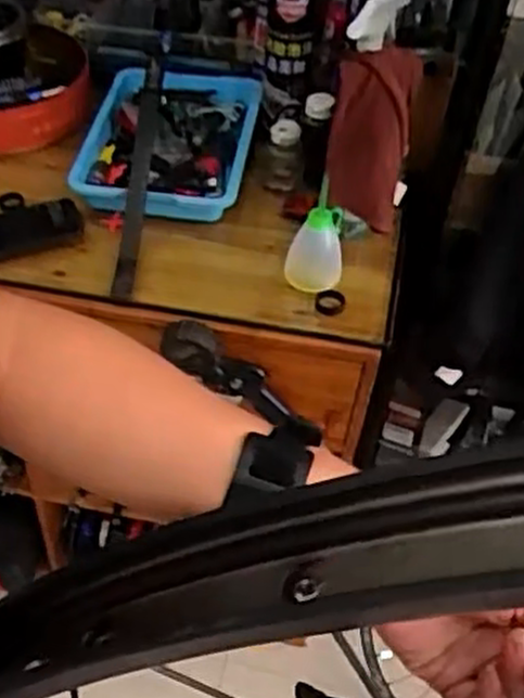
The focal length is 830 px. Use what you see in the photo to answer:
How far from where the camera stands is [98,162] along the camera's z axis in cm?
116.8

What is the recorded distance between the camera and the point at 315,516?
152mm

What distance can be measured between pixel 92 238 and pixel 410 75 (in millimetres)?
442

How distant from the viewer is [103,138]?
47.51 inches

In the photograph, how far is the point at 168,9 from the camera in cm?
147.6

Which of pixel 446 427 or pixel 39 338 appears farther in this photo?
pixel 446 427

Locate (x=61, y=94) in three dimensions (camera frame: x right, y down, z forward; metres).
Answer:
(-0.311, -0.387, 1.312)

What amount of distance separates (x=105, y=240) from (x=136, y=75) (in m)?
0.295

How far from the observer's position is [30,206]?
1.145m

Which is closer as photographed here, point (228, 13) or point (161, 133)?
point (161, 133)

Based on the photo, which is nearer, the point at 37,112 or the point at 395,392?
the point at 37,112

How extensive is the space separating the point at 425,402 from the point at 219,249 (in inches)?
28.66

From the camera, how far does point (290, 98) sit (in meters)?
1.244

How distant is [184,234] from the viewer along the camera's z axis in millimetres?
1148

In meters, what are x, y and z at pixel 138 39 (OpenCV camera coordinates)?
(-0.198, -0.481, 1.364)

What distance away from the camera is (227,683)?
0.637 m

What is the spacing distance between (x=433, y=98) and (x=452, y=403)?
603 mm

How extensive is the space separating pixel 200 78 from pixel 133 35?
0.130 meters

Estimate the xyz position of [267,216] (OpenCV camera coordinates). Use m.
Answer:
(0.005, -0.182, 1.199)

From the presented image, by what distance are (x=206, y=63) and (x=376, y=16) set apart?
299mm

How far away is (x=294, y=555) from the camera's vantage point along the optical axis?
153mm

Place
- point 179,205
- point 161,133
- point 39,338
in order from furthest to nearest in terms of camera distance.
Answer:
point 161,133
point 179,205
point 39,338

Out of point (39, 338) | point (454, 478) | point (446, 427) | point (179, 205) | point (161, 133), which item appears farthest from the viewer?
point (446, 427)
